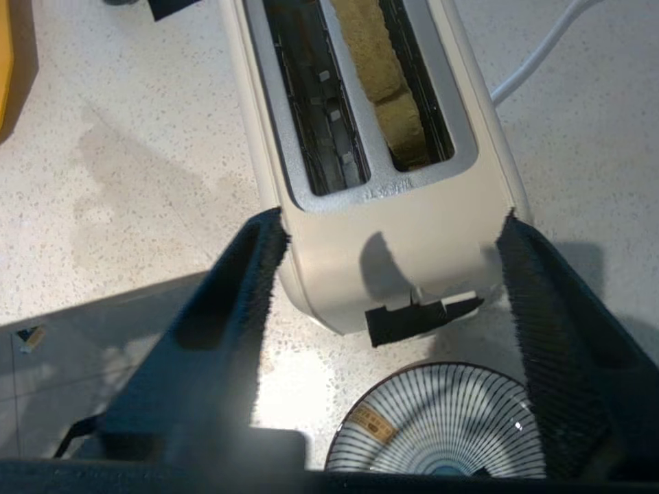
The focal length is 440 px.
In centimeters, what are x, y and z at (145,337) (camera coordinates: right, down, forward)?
(-48.8, 24.2, 120.5)

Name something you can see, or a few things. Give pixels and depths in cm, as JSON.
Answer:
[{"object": "bread", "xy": [382, 68], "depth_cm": 18.3}]

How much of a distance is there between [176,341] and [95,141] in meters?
0.380

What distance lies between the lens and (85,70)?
418 mm

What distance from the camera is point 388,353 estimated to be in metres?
0.346

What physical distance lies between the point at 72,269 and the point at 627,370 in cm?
41.8

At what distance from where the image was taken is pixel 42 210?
0.400 metres

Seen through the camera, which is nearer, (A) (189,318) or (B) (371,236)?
(A) (189,318)

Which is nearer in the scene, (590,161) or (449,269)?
(449,269)

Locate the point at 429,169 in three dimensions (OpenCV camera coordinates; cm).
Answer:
(4.3, -3.3, 18.8)

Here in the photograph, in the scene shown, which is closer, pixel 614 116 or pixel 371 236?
pixel 371 236

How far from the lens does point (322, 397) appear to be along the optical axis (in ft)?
1.141

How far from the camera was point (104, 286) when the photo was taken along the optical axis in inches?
15.34

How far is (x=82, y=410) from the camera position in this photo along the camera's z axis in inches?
46.49

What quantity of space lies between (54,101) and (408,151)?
373mm

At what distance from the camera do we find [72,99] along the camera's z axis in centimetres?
41.4

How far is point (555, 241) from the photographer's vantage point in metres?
0.353

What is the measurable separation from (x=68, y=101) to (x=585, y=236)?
0.468 meters
